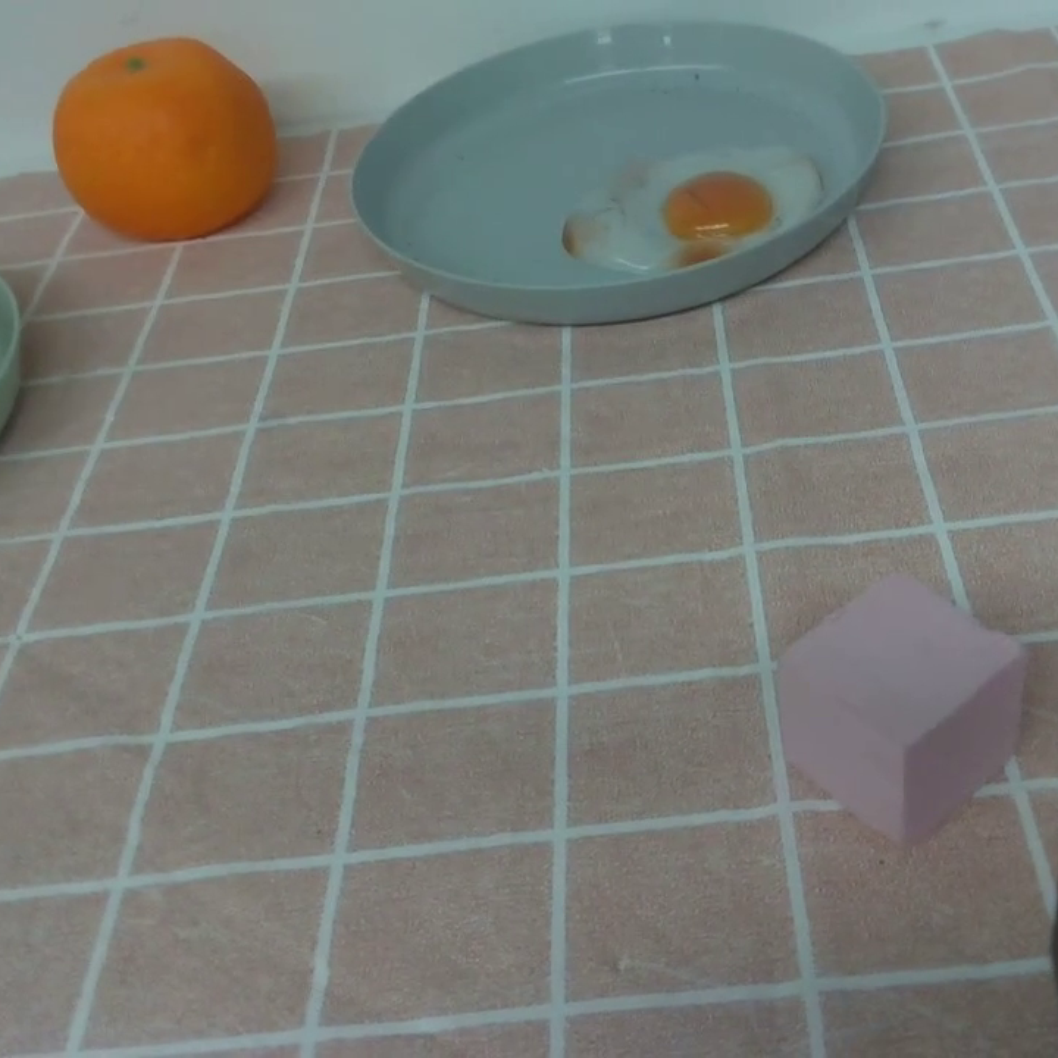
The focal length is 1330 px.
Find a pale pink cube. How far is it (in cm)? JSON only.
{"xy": [898, 703], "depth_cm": 25.1}
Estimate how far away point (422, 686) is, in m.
0.318
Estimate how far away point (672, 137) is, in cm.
49.2
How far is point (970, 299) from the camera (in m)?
0.400
